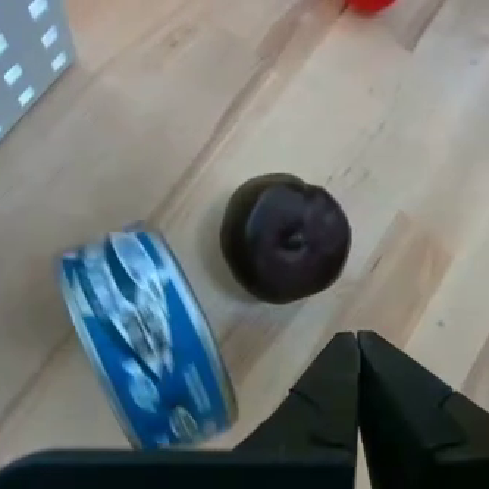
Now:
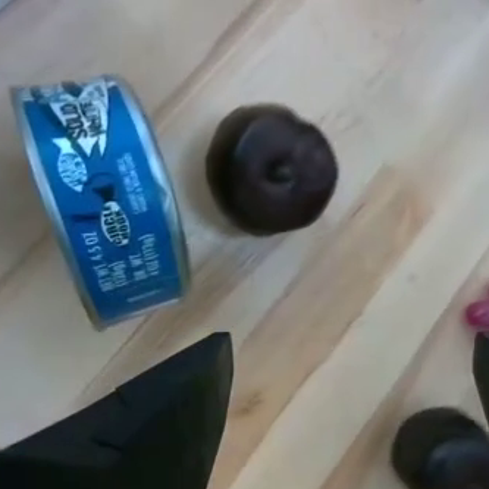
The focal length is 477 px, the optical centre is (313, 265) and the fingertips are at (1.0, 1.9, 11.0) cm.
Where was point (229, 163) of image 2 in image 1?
[242, 240]
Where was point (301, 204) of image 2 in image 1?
[317, 268]
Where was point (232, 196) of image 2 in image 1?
[249, 271]
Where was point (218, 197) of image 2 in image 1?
[235, 271]
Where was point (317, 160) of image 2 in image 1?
[328, 223]
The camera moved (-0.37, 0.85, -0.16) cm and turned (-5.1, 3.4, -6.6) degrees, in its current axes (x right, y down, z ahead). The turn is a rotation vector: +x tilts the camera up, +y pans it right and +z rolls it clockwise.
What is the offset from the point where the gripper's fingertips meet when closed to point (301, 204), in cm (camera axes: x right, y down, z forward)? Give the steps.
Same point in image 1: (317, 268)
Lens distortion: small
Corrected for the turn = (317, 268) rotated by (5.1, -3.4, 6.6) degrees = (291, 224)
Parallax in y = 224 - 204 = 20 px
Pixels from centre = 224 - 265 = -41 px
Depth = (focal length * move down - pixels from centre * move ahead) / parallax = (477 * 0.85 - (-41) * (-0.16)) / 20 = (405.45 - 6.56) / 20 = 398.89 / 20 = 19.9 cm
Right of the camera = (x - centre x) * depth / focal length = (301 - 313) * 19.9 / 477 = -0.5 cm
Down from the camera = (y - centre y) * depth / focal length = (204 - 265) * 19.9 / 477 = -2.5 cm
From the fingertips = (right, down, depth) - fingertips = (-0.5, -2.5, 19.9) - (1.0, 1.9, 11.0) = (-1.5, -4.4, 8.9) cm
If I closed now, would that point be between the fingertips? no
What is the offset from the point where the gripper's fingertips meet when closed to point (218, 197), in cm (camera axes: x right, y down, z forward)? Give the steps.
Same point in image 1: (235, 271)
Lens distortion: small
Corrected for the turn = (235, 271) rotated by (5.1, -3.4, 6.6) degrees = (208, 218)
Parallax in y = 218 - 197 = 21 px
Pixels from centre = 218 - 265 = -47 px
Depth = (focal length * move down - pixels from centre * move ahead) / parallax = (477 * 0.85 - (-47) * (-0.16)) / 21 = (405.45 - 7.52) / 21 = 397.93 / 21 = 18.9 cm
Right of the camera = (x - centre x) * depth / focal length = (218 - 313) * 18.9 / 477 = -3.8 cm
Down from the camera = (y - centre y) * depth / focal length = (197 - 265) * 18.9 / 477 = -2.7 cm
From the fingertips = (right, down, depth) - fingertips = (-3.8, -2.7, 18.9) - (1.0, 1.9, 11.0) = (-4.8, -4.6, 7.9) cm
If I closed now, would that point be between the fingertips? no
